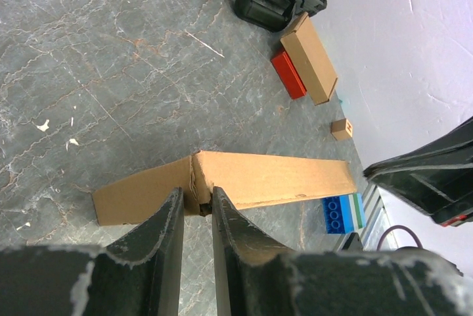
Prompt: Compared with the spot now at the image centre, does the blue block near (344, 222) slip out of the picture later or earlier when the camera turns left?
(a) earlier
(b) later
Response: (a)

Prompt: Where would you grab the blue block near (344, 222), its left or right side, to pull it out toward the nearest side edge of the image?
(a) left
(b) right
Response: (b)

